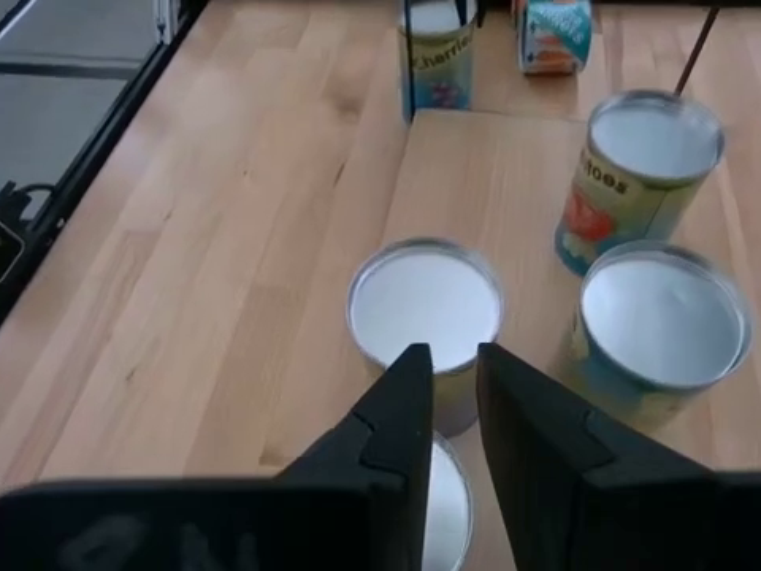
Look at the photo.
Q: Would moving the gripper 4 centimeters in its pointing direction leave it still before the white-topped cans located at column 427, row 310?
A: Yes
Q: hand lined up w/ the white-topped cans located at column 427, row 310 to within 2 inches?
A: Yes
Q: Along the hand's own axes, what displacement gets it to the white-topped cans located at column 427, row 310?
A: 0.3 centimeters left, 3.1 centimeters down, 10.6 centimeters forward
